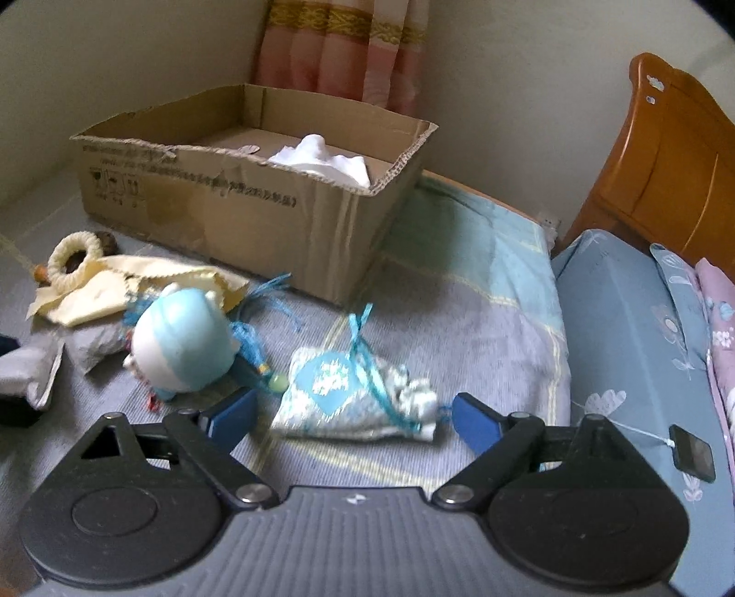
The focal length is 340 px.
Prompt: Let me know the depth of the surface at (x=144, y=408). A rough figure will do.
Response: about 139 mm

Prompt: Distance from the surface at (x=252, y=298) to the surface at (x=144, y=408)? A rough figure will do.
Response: about 93 mm

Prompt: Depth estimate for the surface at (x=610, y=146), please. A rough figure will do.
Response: about 757 mm

